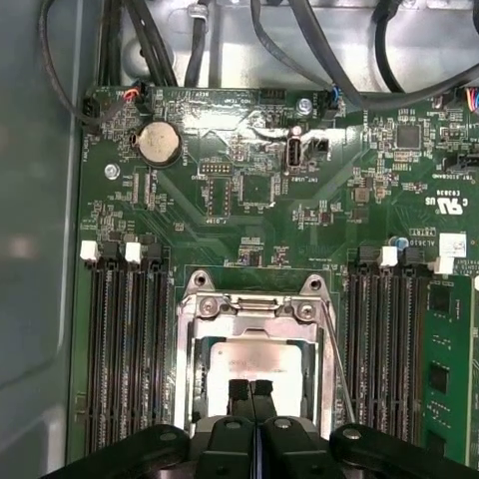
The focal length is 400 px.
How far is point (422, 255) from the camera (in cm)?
18.8
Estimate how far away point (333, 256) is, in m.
0.192
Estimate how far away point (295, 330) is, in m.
0.185
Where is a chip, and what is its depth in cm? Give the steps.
Position in the image: (438, 374)
Edges: (437, 391), (439, 366)
Size in pixels = √((439 - 437)² + (391 - 366)²) = 25 px
Physical size ≈ 1.1 cm
Distance from the camera = focal length · physical size / size in pixels = 400 · 1.1 / 25 = 17.6 cm
